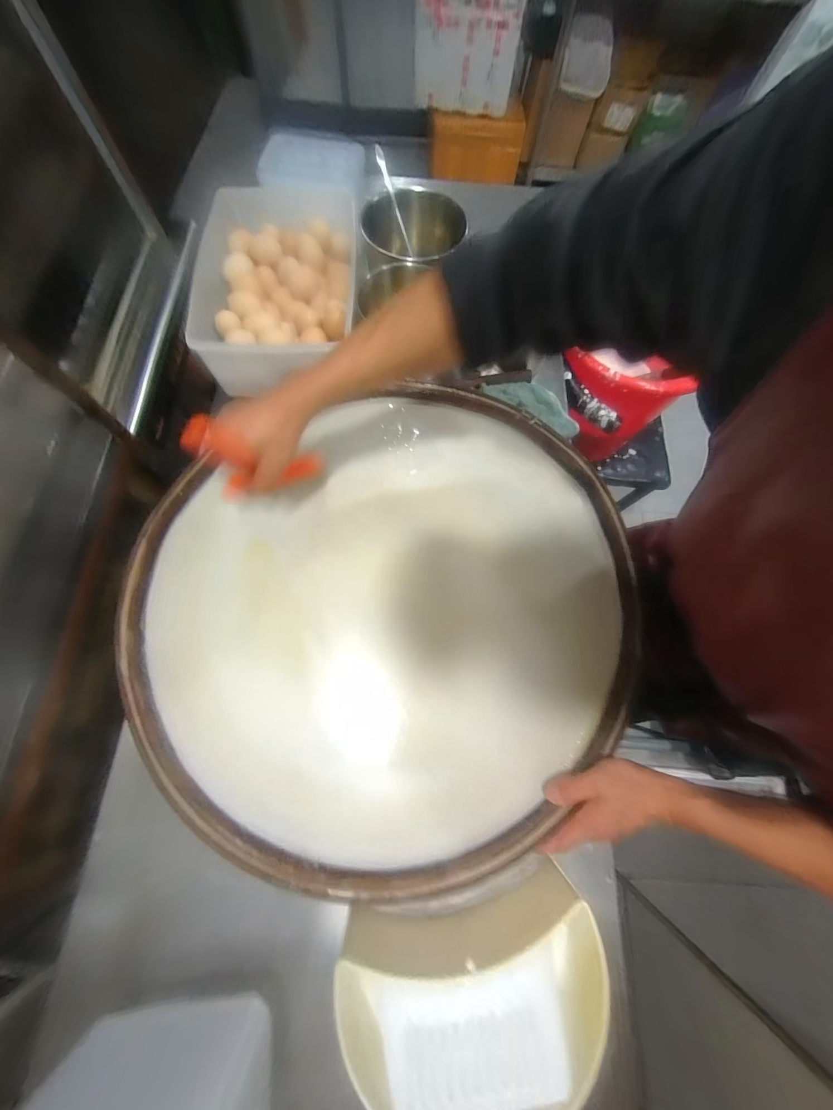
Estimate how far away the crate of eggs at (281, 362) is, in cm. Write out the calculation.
Edges: (259, 186), (259, 394)
Actual size ≈ 33.9 cm
Apparent size = 394 - 186 = 208 px
Focal length ≈ 350 px
Depth = focal length · actual size / apparent size = 350 · 33.9 / 208 = 57.0 cm
